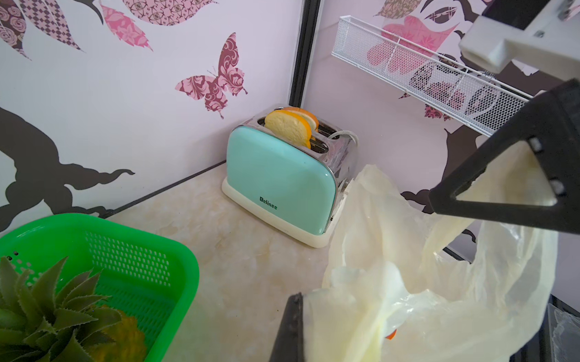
what is distance of the point at (x=114, y=215) to the camera

Approx. 48.0 centimeters.

How much distance lies between the point at (x=357, y=7) and the point at (x=395, y=102), point to point?

Approx. 23.6 centimeters.

I want the depth gap: how far behind the point at (x=144, y=30) is the point at (x=395, y=102)?

Approx. 17.6 centimeters.

how far apart the point at (x=146, y=96) and the point at (x=45, y=279)

Approx. 34.9 centimeters.

In this photo, does the point at (x=72, y=38) lie less than 25 centimeters from the point the shot was taken from? (yes/no)

No.

Find the real distance, not the image one, between the point at (x=144, y=30) and the point at (x=114, y=215).

Approx. 33.4 centimeters.

